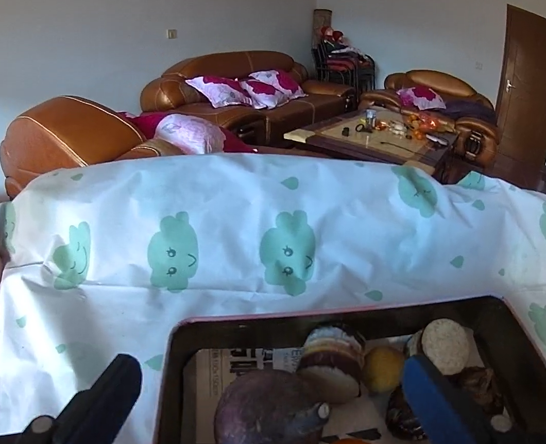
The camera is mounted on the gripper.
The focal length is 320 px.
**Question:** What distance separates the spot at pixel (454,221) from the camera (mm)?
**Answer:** 234mm.

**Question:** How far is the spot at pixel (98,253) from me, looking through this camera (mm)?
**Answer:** 239mm.

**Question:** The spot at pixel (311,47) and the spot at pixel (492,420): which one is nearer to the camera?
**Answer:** The spot at pixel (492,420).

